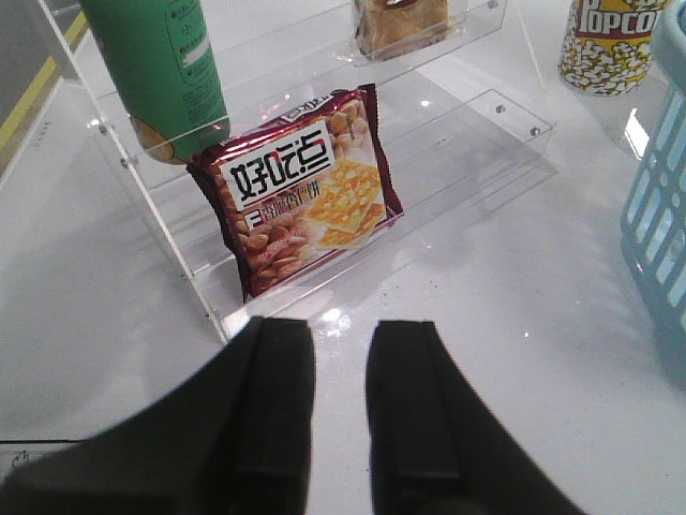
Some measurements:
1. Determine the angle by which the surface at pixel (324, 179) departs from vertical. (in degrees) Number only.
16
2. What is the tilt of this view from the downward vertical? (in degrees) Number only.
38
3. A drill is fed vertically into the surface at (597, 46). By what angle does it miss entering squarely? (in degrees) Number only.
84
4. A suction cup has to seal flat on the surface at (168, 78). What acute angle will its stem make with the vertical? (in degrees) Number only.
89
